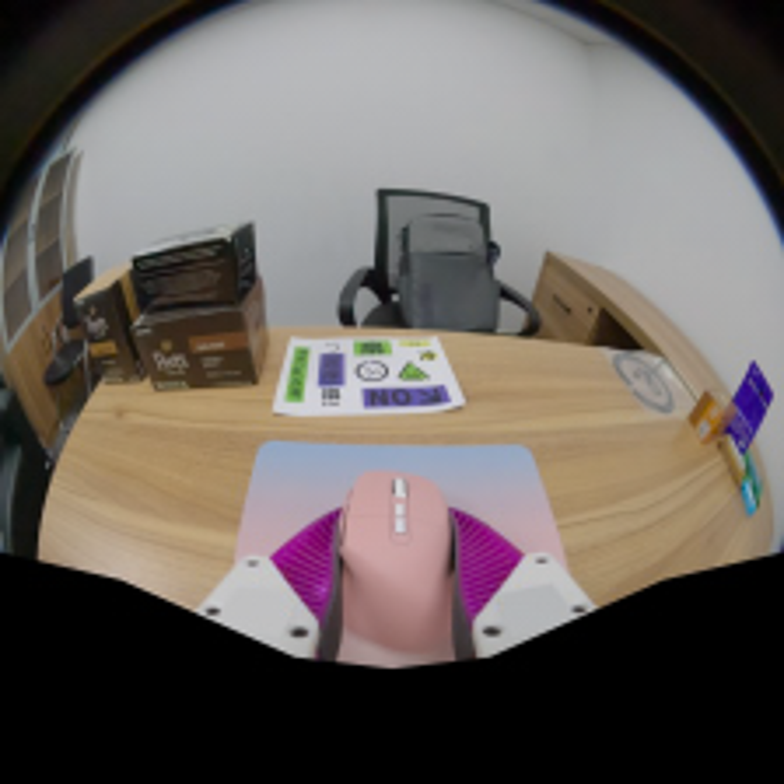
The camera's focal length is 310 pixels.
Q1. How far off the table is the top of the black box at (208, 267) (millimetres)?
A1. approx. 170 mm

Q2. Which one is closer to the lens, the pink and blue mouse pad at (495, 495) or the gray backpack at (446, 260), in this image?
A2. the pink and blue mouse pad

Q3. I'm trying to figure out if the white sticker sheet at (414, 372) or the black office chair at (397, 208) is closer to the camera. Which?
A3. the white sticker sheet

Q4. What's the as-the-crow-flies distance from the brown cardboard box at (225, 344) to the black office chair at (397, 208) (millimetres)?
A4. approx. 901 mm

